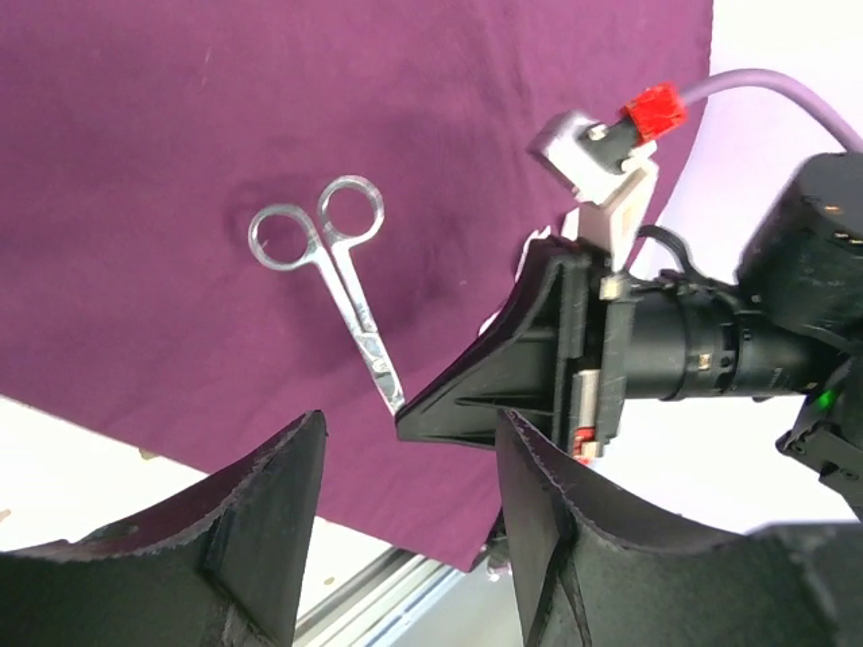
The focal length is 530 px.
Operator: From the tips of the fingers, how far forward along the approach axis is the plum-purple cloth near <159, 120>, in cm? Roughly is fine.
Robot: 10cm.
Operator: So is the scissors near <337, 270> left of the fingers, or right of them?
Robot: Left.
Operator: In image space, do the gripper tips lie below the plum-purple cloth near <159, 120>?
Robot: Yes.
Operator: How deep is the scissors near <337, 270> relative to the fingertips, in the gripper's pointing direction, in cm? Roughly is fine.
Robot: 10cm.
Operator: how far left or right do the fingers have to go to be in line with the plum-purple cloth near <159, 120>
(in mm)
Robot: Left 91mm.
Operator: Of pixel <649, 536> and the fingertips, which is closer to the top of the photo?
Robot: The fingertips.
